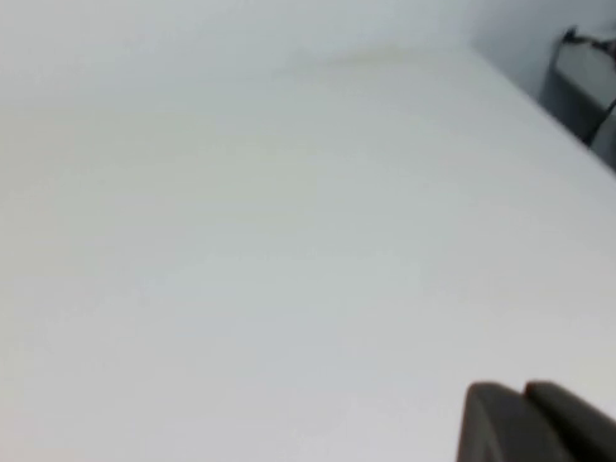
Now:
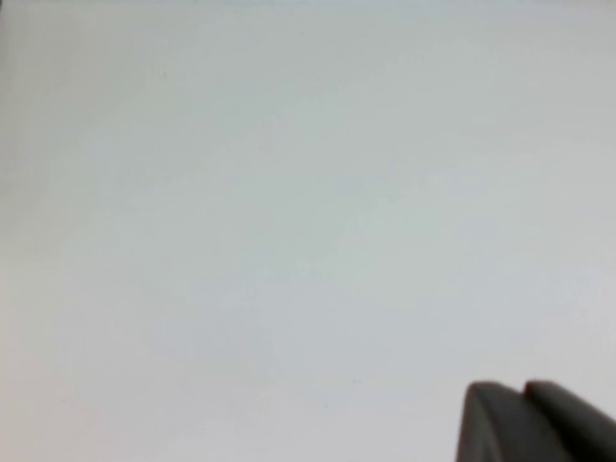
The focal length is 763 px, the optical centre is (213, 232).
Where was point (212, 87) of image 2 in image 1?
[17, 194]
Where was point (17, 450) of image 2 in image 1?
out of view
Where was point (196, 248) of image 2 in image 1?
[12, 358]
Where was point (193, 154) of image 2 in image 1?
[4, 266]
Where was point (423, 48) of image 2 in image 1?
[197, 129]
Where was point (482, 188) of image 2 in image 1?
[245, 262]
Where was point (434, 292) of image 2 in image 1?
[208, 364]
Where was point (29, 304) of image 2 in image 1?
out of view
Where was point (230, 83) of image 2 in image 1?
[32, 188]
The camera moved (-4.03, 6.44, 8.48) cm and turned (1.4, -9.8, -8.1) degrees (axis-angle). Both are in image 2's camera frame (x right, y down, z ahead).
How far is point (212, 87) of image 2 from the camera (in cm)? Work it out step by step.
In image 1: (17, 194)
Lens distortion: small
Without the rotation = (17, 194) rotated by (-1.4, 9.8, 8.1) degrees = (157, 196)
Shift in y = 196 − 87 = 109 px
Pixels from centre = 196 − 232 = -36 px
Depth = (focal length × move down − pixels from centre × move ahead) / shift = (763 × 6.44 − (-36) × 8.48) / 109 = (4913.72 − (-305.28)) / 109 = 5219 / 109 = 47.9 cm
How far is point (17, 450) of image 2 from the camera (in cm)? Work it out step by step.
In image 1: out of view, so can't triangulate
Estimated depth ≈ 28.1 cm
